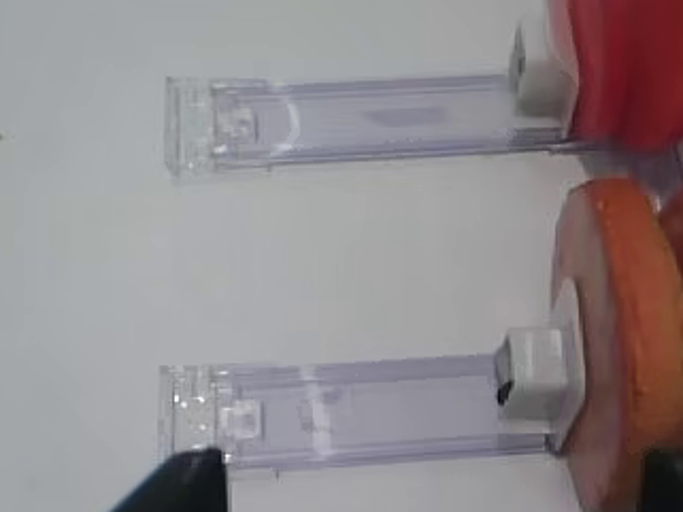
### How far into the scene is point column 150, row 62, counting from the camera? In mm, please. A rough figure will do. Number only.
405

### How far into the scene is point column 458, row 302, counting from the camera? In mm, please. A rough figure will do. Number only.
358

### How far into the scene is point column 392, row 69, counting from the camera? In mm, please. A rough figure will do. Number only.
400

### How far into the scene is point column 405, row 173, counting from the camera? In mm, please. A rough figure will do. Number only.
381

